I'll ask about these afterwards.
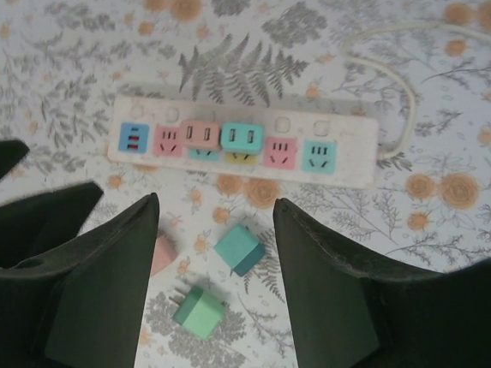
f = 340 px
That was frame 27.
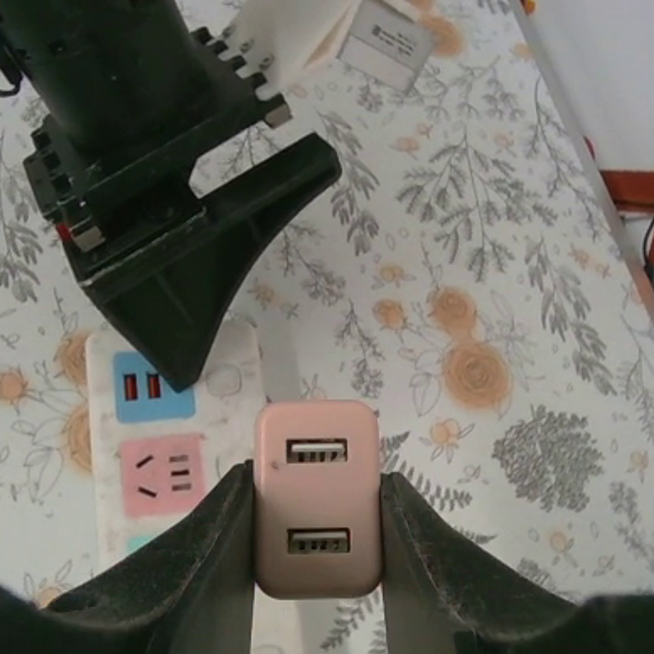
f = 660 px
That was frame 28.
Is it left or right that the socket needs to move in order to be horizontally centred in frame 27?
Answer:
left
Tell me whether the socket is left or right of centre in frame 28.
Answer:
left
